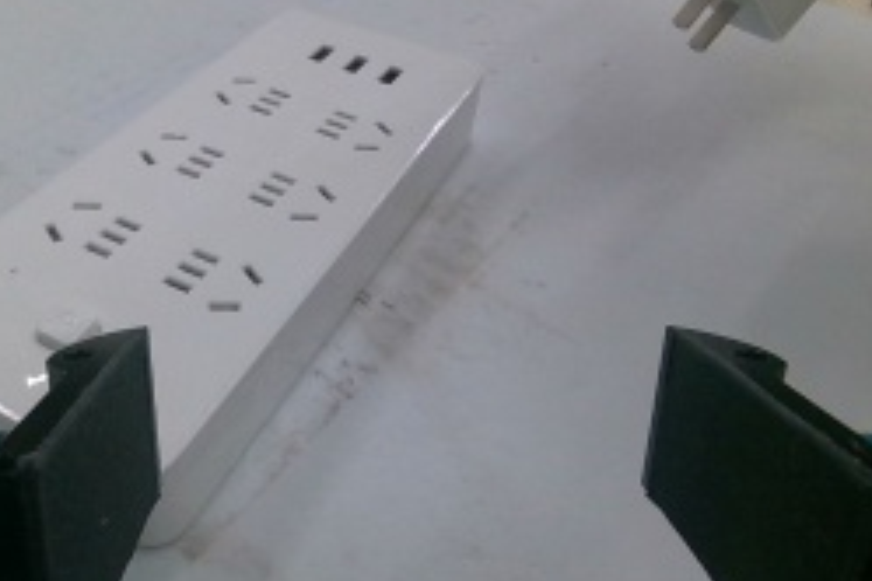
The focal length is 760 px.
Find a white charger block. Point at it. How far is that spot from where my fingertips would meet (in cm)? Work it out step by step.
Where the fingertips would meet: at (401, 421), depth ≈ 11.4 cm
White charger block: at (208, 236), depth ≈ 20.7 cm
Ahead = object depth - fingertip depth = 20.7 - 11.4 = 9.3 cm
Right of the fingertips ≈ -4.5 cm
Down from the fingertips ≈ -4.4 cm
Distance = √(ahead² + right² + down²) = √(9.3² + (-4.5)² + (-4.4)²) = 11.2 cm
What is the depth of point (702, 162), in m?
0.309
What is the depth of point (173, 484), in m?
0.164
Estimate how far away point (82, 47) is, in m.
0.330
